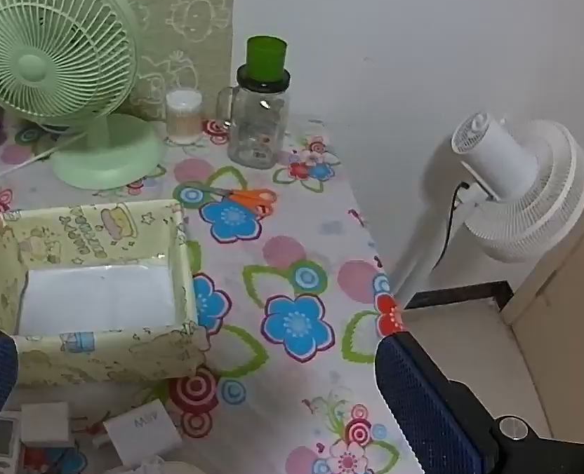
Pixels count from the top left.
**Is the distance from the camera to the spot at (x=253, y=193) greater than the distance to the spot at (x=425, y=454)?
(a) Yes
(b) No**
a

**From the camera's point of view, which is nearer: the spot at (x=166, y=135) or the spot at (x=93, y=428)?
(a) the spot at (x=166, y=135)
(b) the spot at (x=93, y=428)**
b

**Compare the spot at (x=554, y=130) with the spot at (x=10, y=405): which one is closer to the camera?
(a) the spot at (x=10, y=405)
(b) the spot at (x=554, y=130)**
a

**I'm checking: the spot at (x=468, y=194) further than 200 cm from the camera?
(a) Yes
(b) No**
b

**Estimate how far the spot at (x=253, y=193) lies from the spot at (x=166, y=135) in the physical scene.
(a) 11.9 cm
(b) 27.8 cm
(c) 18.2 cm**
c

